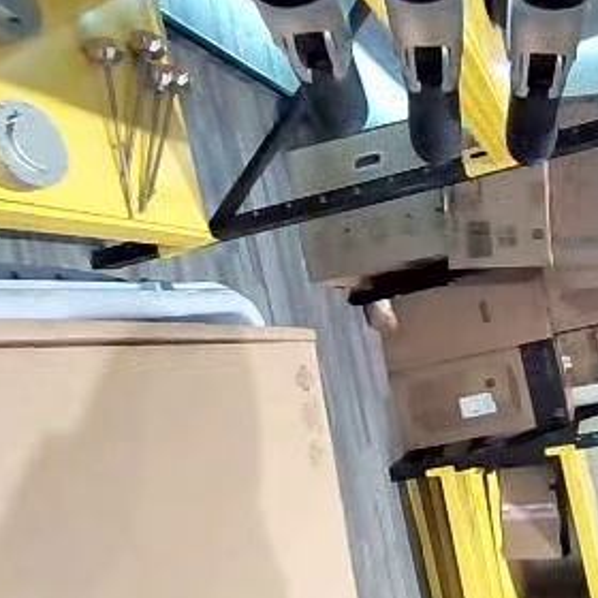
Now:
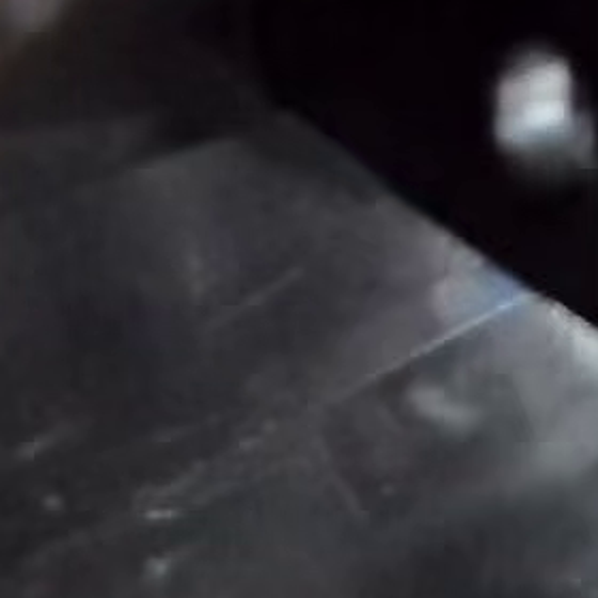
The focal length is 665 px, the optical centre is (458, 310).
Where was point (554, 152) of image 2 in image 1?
moved
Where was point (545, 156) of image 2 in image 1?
moved
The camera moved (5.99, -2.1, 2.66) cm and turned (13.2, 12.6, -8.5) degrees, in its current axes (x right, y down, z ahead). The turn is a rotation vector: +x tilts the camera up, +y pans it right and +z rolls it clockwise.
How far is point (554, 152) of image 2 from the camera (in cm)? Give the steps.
Match in image 1: it moved, so can't triangulate
Estimated depth ≈ 6.9 cm
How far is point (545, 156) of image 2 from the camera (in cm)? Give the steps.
Match in image 1: it moved, so can't triangulate
Estimated depth ≈ 7.0 cm
